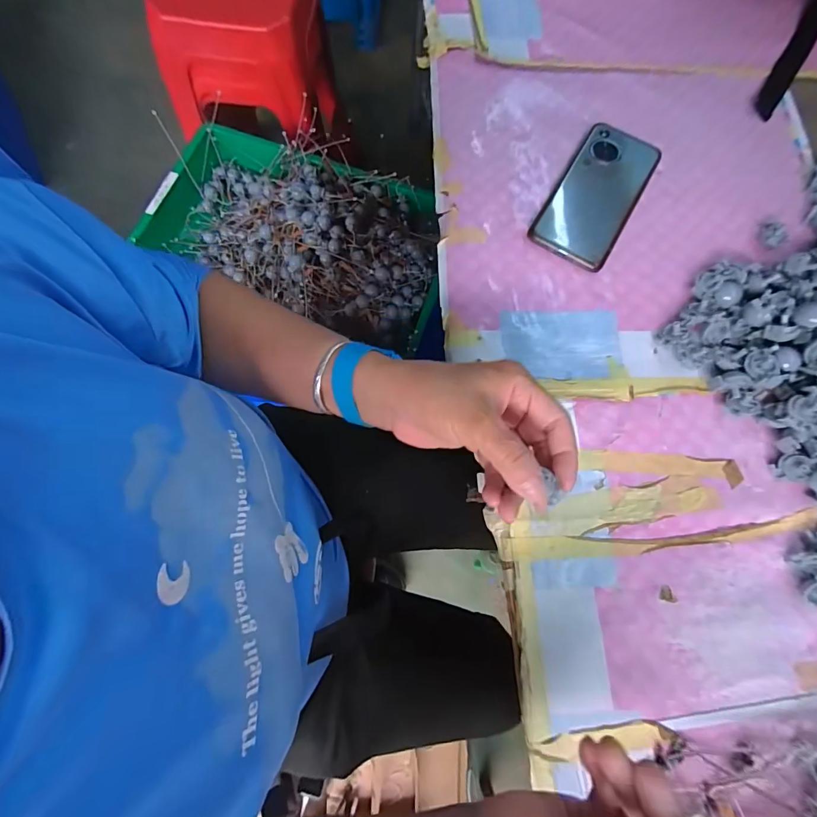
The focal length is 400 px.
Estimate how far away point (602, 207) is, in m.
0.397
